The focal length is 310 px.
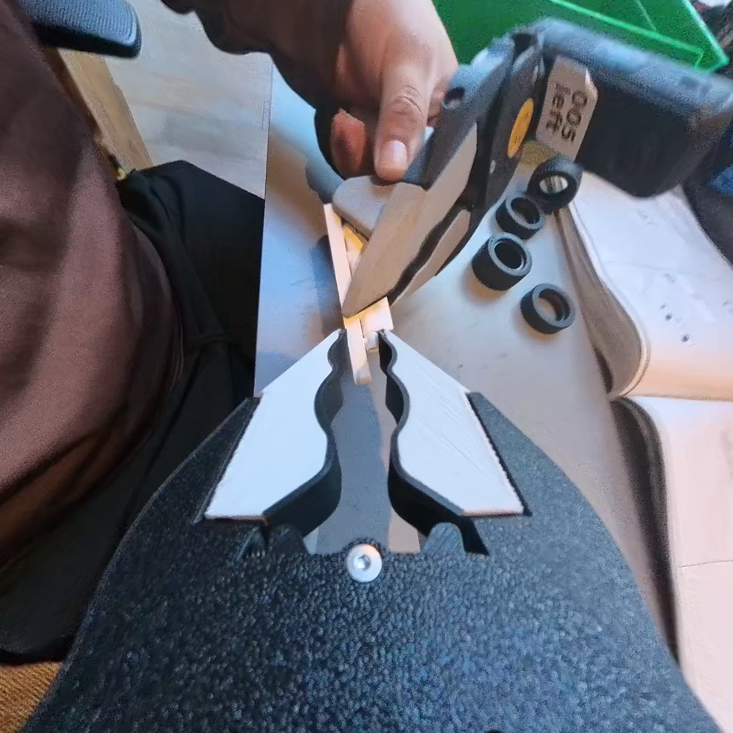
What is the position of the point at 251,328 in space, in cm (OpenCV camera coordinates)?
(-12.1, -4.0, 32.2)

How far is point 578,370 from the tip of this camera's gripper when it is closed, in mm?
207

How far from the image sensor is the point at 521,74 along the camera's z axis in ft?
0.460

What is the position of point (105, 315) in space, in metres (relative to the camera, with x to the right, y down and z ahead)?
(-0.160, -0.031, 0.188)

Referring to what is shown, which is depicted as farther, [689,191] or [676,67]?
[689,191]

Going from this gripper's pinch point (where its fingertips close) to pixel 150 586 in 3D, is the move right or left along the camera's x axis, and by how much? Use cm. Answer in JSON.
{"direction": "left", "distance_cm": 3.6}

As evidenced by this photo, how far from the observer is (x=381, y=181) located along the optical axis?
159 mm

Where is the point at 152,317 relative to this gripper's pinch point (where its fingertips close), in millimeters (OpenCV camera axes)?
(-165, -24, 85)

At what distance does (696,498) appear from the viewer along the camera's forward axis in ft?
0.727

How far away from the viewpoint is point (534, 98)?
16.6cm

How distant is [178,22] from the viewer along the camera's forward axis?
1237mm

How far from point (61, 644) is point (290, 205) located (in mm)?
327

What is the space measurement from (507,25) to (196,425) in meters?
0.409

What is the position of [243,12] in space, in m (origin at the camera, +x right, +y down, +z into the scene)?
(-0.076, -0.218, 0.189)

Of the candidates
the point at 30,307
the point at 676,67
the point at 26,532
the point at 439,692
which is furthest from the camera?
the point at 26,532

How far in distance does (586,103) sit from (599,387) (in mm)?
201

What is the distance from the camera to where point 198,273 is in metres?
0.313

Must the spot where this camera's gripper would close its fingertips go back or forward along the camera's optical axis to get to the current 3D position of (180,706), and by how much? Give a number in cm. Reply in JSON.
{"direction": "back", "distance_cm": 11.5}

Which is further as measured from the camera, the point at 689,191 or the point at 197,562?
the point at 689,191

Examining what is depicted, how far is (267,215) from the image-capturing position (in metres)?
0.231

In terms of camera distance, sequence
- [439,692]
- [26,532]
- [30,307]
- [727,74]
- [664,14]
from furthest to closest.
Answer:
1. [727,74]
2. [664,14]
3. [26,532]
4. [30,307]
5. [439,692]

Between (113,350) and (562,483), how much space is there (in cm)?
24.2

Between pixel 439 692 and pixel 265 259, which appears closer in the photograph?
pixel 439 692

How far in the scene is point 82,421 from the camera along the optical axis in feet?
0.592

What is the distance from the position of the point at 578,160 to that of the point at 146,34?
1.805 metres

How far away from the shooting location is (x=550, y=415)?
235mm

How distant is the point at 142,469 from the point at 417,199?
0.258 meters
